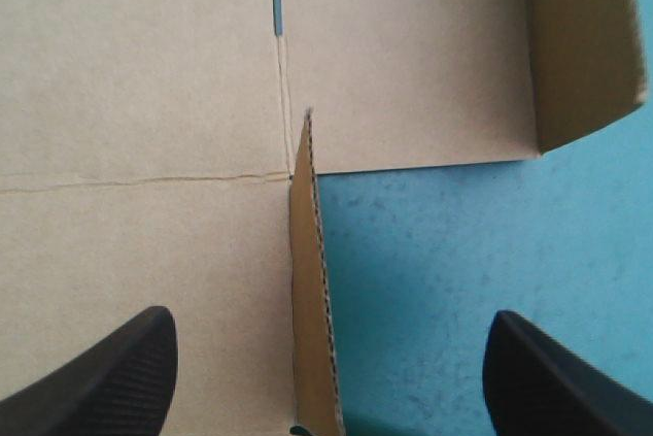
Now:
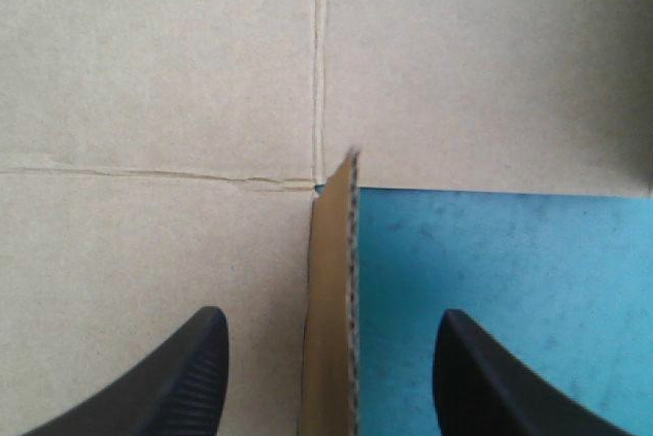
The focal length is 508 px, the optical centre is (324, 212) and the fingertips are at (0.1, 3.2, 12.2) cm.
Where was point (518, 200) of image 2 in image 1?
[444, 173]
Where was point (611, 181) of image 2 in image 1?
[507, 150]
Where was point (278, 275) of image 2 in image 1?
[267, 247]
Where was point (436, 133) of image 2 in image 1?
[376, 128]
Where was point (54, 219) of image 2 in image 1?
[84, 222]
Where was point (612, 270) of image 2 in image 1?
[522, 218]
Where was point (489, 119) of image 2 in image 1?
[413, 113]
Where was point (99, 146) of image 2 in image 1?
[118, 163]
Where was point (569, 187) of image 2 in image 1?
[477, 157]
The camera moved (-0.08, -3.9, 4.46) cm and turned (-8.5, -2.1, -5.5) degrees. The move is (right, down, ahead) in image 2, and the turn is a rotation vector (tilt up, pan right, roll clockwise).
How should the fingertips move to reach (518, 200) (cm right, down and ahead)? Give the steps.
Same point in image 1: (444, 173)
Lens distortion: small
Without the rotation = (444, 173) rotated by (8.5, 2.1, 5.5) degrees = (474, 108)
Disparity in y = 108 - 200 = -92 px
Pixels from centre = 108 - 212 = -104 px
Depth = (focal length * move down - pixels from centre * move ahead) / disparity = (508 * (-3.9) - (-104) * 4.46) / (-92) = (-1981.2 - (-463.84)) / (-92) = -1517.36 / (-92) = 16.5 cm
Right of the camera = (x - centre x) * depth / focal length = (518 - 324) * 16.5 / 508 = 6.3 cm
Down from the camera = (y - centre y) * depth / focal length = (200 - 212) * 16.5 / 508 = -0.4 cm
Offset = (right, down, depth) - fingertips = (6.3, -0.4, 16.5) - (0.1, 3.2, 12.2) = (6.2, -3.6, 4.3) cm
Between the fingers? no
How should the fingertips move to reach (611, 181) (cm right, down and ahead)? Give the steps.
Same point in image 1: (507, 150)
Lens distortion: small
Without the rotation = (507, 150) rotated by (8.5, 2.1, 5.5) degrees = (543, 90)
Disparity in y = 90 - 181 = -91 px
Pixels from centre = 90 - 212 = -122 px
Depth = (focal length * move down - pixels from centre * move ahead) / disparity = (508 * (-3.9) - (-122) * 4.46) / (-91) = (-1981.2 - (-544.12)) / (-91) = -1437.08 / (-91) = 15.8 cm
Right of the camera = (x - centre x) * depth / focal length = (611 - 324) * 15.8 / 508 = 8.9 cm
Down from the camera = (y - centre y) * depth / focal length = (181 - 212) * 15.8 / 508 = -1.0 cm
Offset = (right, down, depth) - fingertips = (8.9, -1.0, 15.8) - (0.1, 3.2, 12.2) = (8.8, -4.2, 3.6) cm
Between the fingers? no
